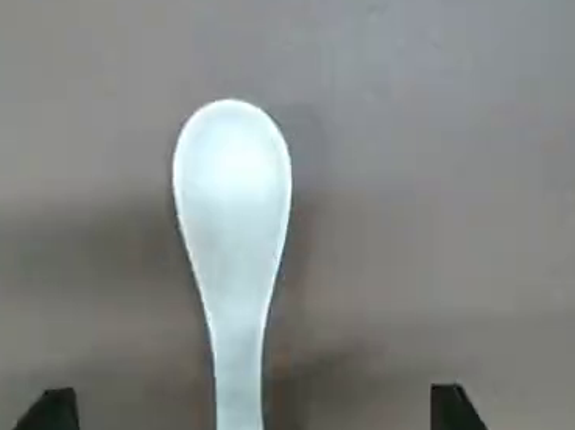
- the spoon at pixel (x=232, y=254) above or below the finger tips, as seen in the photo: Above
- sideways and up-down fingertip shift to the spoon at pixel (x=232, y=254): Left: 0.4 inches and up: 1.1 inches
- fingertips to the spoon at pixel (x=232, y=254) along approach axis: 1.4 inches
